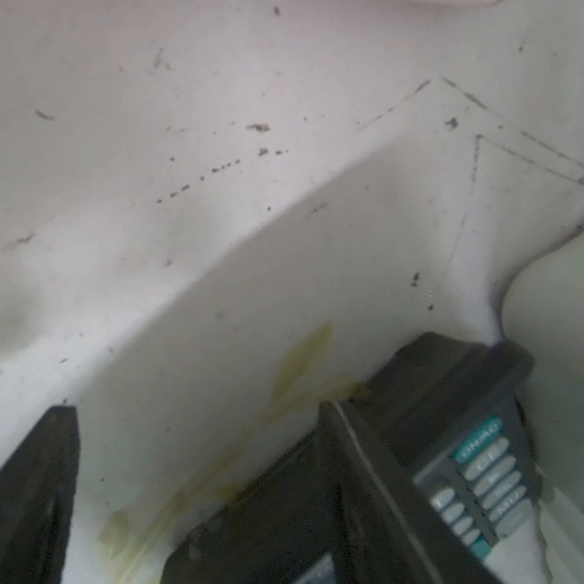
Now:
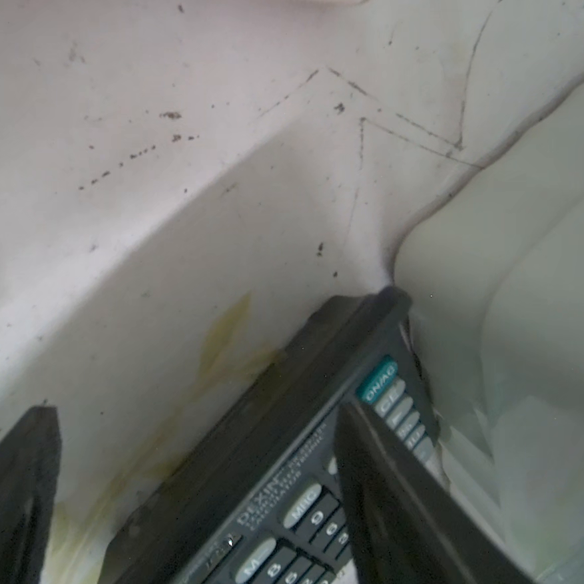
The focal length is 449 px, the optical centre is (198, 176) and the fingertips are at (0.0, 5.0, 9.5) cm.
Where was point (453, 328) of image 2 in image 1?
[578, 390]
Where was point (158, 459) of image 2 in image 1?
[222, 481]
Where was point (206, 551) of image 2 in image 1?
out of view
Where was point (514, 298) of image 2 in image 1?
out of view
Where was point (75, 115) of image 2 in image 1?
[157, 125]
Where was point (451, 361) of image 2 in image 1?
[566, 420]
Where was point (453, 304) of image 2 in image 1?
[582, 365]
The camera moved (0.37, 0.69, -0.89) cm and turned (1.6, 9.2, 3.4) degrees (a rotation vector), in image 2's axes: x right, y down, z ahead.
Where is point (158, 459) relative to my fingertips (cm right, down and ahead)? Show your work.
Same point in image 1: (222, 481)
Lens distortion: small
Without the rotation = (222, 481) rotated by (-1.6, -9.2, -3.4) degrees = (168, 500)
Parallax in y = 500 - 459 = 41 px
Pixels from centre = 500 - 176 = 324 px
Depth = (focal length * move down - pixels from centre * move ahead) / parallax = (449 * 0.69 - 324 * (-0.89)) / 41 = (309.81 - (-288.36)) / 41 = 598.17 / 41 = 14.6 cm
Right of the camera: about -1.3 cm
Down from the camera: about 8.6 cm
From the fingertips = (right, down, depth) - fingertips = (-1.3, 8.6, 14.6) - (0.0, 5.0, 9.5) = (-1.3, 3.6, 5.1) cm
Between the fingers? no
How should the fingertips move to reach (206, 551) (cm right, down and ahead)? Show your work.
Same point in image 1: out of view, so can't triangulate
Estimated depth: about 12.0 cm
Right of the camera: about 0.2 cm
Down from the camera: about 9.4 cm
From the fingertips = (right, down, depth) - fingertips = (0.2, 9.4, 12.0) - (0.0, 5.0, 9.5) = (0.2, 4.4, 2.5) cm
Between the fingers? no
